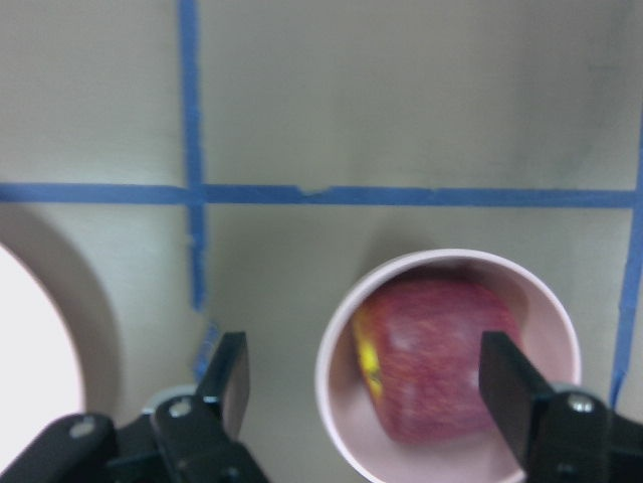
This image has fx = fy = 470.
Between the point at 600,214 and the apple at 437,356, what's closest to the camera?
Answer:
apple at 437,356
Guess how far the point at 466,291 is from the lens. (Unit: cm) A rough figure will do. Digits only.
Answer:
22
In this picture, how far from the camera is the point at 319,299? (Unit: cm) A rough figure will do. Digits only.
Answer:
26
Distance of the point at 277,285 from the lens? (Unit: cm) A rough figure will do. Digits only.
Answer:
26
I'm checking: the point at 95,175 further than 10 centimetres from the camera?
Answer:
yes
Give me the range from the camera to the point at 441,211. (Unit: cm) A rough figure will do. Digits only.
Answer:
25
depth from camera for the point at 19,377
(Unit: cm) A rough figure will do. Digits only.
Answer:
25
